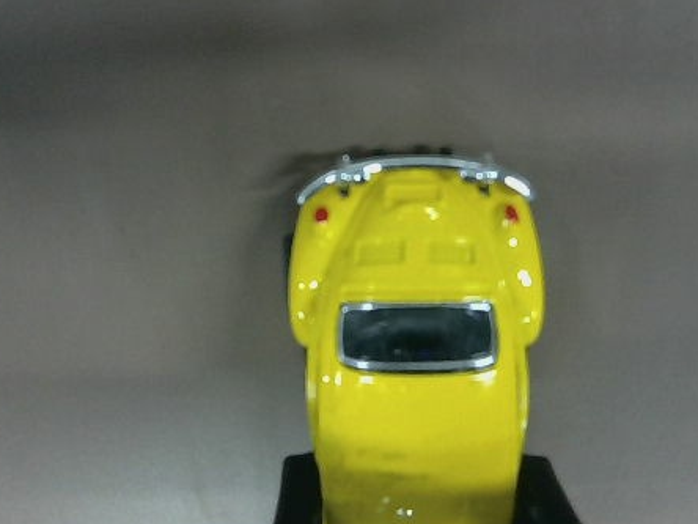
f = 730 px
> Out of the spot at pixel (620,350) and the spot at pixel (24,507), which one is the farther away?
the spot at pixel (24,507)
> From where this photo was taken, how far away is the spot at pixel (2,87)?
about 5.3 inches
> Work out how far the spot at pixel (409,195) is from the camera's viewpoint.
about 4.8 inches
